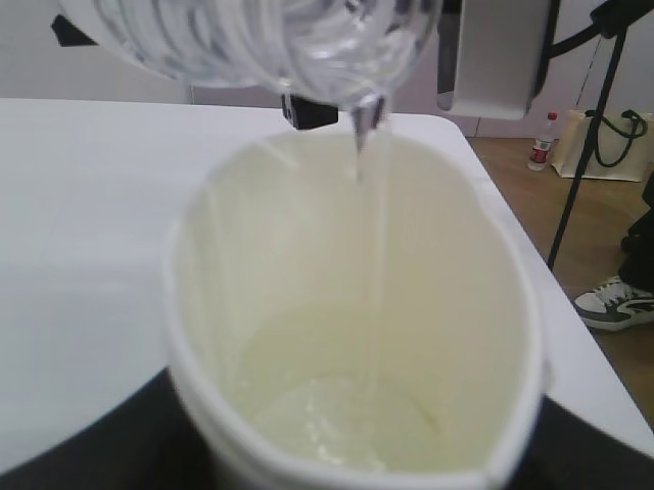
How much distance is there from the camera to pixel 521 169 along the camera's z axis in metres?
1.842

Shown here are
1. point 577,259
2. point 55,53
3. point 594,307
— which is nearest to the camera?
point 55,53

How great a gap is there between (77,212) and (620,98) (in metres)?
2.052

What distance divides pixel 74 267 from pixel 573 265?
1.359 metres

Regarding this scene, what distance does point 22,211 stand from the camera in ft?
1.079

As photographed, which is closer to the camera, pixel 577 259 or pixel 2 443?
pixel 2 443

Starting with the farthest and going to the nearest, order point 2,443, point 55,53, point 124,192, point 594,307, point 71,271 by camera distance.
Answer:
point 594,307 → point 55,53 → point 124,192 → point 71,271 → point 2,443

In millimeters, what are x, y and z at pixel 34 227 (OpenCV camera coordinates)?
(-182, -1, 316)

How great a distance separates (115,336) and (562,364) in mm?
220

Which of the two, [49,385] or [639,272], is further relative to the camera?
[639,272]

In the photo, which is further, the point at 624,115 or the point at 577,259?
the point at 624,115

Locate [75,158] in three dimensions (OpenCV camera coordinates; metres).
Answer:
(-0.195, -0.054, 0.393)

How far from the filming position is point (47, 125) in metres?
0.441

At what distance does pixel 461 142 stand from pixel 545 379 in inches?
10.85

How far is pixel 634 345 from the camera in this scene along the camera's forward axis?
113.1cm

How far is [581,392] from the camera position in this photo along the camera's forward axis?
238mm

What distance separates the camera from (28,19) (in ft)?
2.524

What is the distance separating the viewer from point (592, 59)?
1833 mm

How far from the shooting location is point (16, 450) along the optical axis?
197 millimetres

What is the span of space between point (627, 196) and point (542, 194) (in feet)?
0.982

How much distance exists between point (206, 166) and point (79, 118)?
15.1 cm

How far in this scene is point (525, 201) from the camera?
1649mm

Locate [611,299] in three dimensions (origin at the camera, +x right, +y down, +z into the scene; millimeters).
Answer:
(644, 162, 1149)
